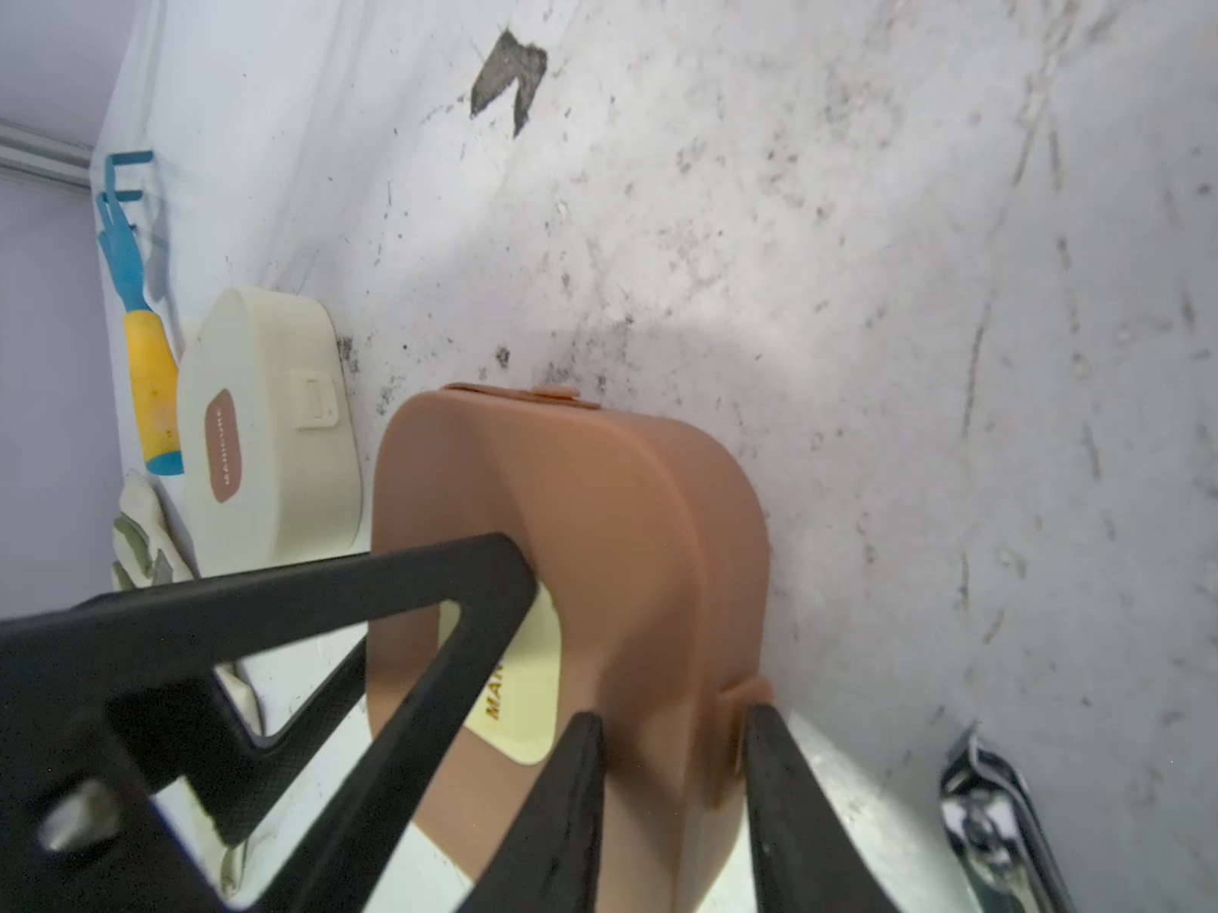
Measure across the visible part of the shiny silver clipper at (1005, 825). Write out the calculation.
Real size ≈ 1.3 cm
Edge pixels: (951, 847), (1036, 814)
Apparent size = sqrt((1036 - 951)^2 + (847 - 814)^2) = 91 px
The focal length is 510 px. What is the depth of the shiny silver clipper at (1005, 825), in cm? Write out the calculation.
Depth = focal length * real size / apparent size = 510 * 1.3 / 91 = 7.3 cm
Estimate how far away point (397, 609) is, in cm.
8.7
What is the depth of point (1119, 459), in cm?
7.3
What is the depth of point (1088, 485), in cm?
7.6
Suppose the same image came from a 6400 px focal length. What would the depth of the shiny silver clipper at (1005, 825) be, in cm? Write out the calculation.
Depth = focal length * real size / apparent size = 6400 * 1.3 / 91 = 91.4 cm
